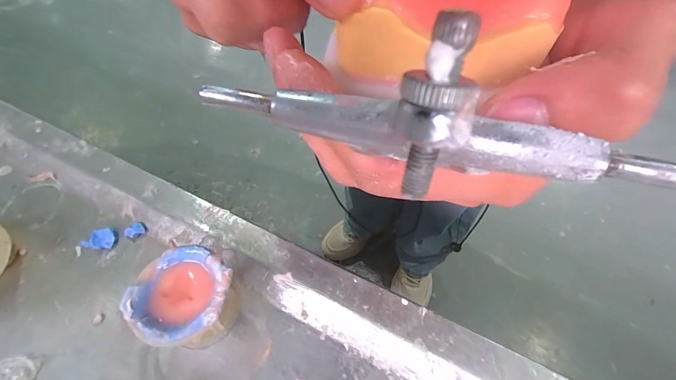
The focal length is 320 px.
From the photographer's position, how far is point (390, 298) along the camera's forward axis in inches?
6.96

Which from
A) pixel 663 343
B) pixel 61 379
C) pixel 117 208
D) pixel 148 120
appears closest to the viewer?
pixel 61 379

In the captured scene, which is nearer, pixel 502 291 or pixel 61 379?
pixel 61 379

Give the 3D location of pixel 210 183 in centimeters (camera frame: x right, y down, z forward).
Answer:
(-44.4, -2.2, 112.8)

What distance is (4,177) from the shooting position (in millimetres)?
231

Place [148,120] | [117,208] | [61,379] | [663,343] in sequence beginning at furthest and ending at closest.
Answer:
[148,120], [663,343], [117,208], [61,379]

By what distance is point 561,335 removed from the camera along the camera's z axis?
886mm

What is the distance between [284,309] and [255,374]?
3.4cm

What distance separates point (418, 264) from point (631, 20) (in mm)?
845

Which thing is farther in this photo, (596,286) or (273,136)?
(273,136)

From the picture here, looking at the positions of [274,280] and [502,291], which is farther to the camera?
[502,291]

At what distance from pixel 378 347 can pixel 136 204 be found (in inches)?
6.88

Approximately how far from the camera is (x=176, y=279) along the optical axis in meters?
0.16

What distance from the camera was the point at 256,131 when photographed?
1.26m

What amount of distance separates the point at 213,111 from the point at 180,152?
225mm

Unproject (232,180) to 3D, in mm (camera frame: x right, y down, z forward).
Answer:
(-372, -32, 1141)

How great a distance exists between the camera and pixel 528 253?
0.97 m

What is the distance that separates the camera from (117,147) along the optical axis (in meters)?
1.25

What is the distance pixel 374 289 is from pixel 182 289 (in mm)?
99

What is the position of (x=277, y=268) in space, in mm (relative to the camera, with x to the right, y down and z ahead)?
(-35, 45, 187)

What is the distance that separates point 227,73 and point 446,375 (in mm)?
1492

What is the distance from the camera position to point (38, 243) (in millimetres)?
202

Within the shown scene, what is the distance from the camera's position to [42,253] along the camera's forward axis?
199mm
